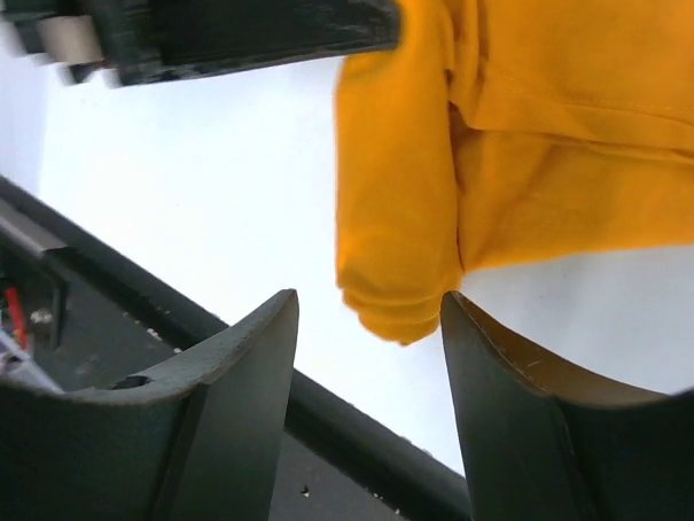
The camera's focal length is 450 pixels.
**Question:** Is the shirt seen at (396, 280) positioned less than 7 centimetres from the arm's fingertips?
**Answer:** yep

